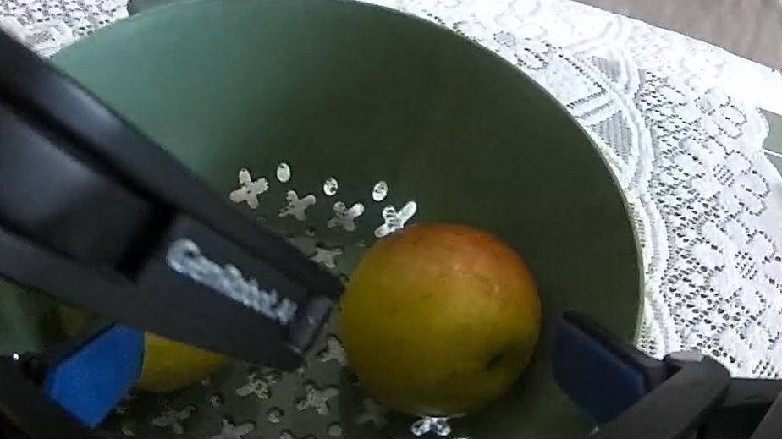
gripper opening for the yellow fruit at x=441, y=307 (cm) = 6.1
